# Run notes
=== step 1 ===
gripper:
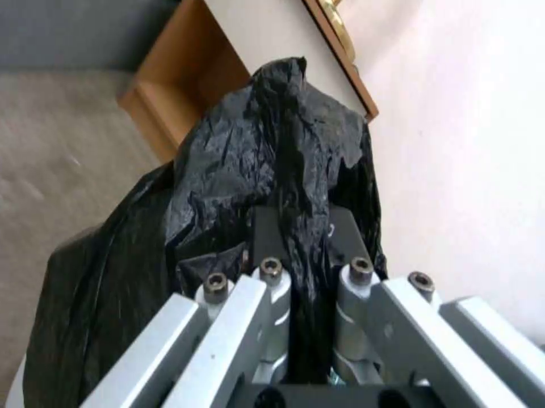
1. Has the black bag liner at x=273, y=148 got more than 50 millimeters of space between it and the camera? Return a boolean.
true
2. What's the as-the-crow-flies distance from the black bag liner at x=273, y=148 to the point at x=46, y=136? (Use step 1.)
approx. 490 millimeters
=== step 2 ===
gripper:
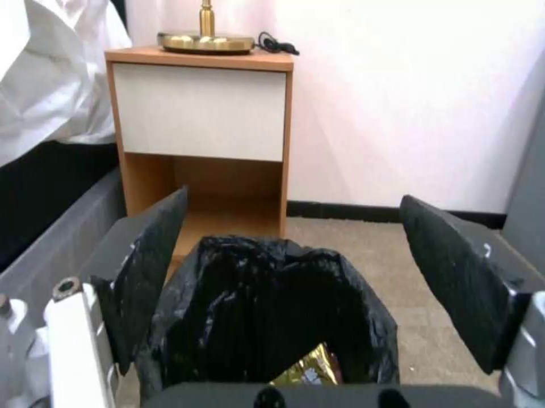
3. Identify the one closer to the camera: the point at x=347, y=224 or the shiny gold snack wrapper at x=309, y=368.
the shiny gold snack wrapper at x=309, y=368
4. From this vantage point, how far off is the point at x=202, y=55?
approx. 591 millimeters
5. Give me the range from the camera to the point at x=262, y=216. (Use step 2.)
approx. 875 millimeters
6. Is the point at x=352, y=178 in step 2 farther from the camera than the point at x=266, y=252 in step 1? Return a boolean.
true
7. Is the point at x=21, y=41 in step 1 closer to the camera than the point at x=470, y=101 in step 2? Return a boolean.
true
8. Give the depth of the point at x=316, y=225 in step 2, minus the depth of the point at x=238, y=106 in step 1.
856 millimeters
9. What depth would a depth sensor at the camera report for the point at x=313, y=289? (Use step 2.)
approx. 395 millimeters
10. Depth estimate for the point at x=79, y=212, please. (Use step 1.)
approx. 438 millimeters
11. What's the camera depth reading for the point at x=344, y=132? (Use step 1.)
approx. 144 millimeters
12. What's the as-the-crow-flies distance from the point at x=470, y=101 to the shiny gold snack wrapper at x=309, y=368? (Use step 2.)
approx. 890 millimeters
